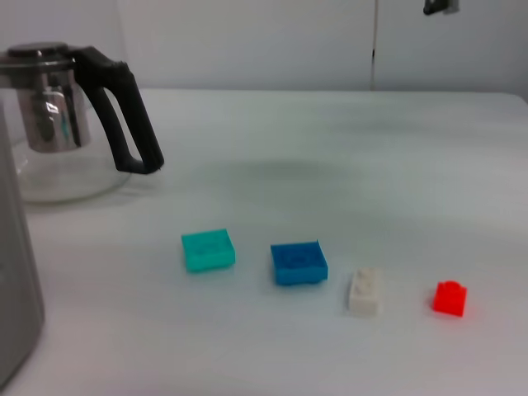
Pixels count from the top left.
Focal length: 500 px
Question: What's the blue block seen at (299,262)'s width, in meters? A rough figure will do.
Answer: 0.03 m.

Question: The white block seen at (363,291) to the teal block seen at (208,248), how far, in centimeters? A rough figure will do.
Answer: 10 cm.

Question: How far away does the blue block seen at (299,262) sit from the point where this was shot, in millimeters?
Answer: 309 mm.

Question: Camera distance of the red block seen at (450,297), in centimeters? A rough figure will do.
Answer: 28 cm.

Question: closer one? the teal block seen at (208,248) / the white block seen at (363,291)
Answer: The white block.

